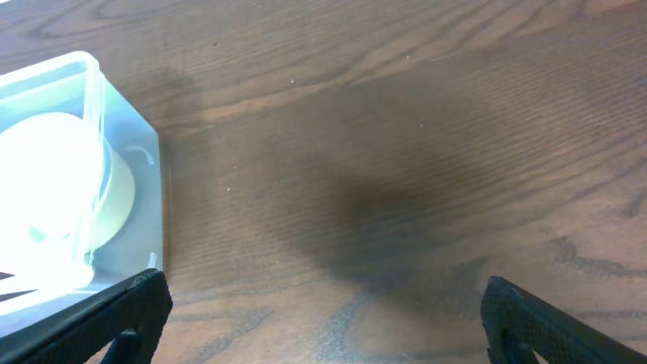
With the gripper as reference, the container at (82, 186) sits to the left.
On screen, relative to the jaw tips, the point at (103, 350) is lower.
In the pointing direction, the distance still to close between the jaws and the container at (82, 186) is 10.3 cm.
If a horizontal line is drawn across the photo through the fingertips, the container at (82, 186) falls above it.
